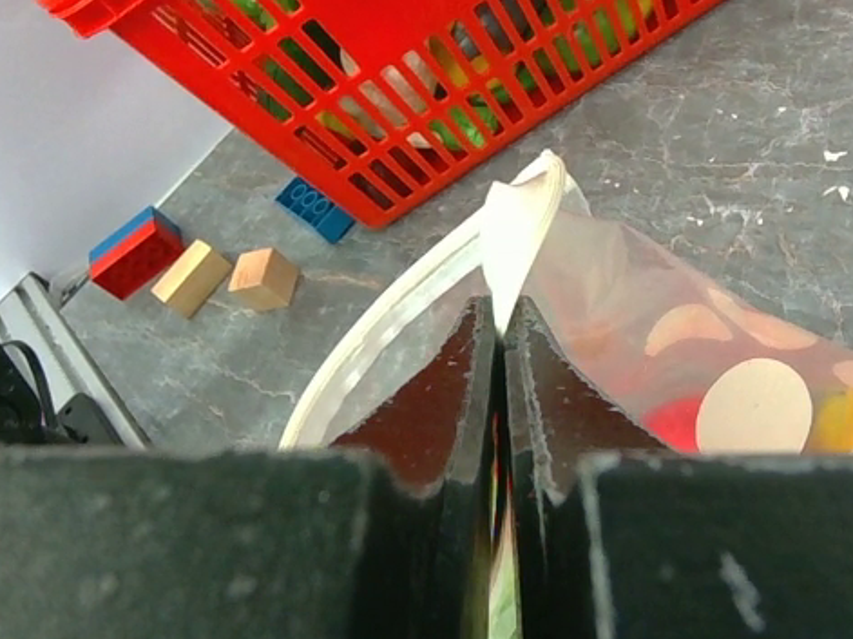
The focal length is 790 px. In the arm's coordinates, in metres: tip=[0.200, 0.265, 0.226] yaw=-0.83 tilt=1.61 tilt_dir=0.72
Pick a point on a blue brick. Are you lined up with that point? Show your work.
Blue brick: at (317, 216)
Going straight down, the gripper lands at: (749, 608)
Error right in the picture: about -0.234 m
Error up in the picture: about 0.271 m
Picture right, in the arm's axes = (cos(yaw), sin(yaw)) = (cos(-0.83), sin(-0.83)) = (0.675, -0.738)
Picture up, in the arm's axes = (-sin(yaw), cos(yaw)) = (0.738, 0.675)
Move = error right * picture right + error up * picture up = -0.234 * (0.675, -0.738) + 0.271 * (0.738, 0.675) = (0.042, 0.356) m
Target = tip + move = (0.200, 0.265) + (0.042, 0.356) = (0.242, 0.621) m
Distance to move = sqrt(0.042^2 + 0.356^2) = 0.358 m
Lined up (within 0.02 m)? 0.358 >= 0.02, so no
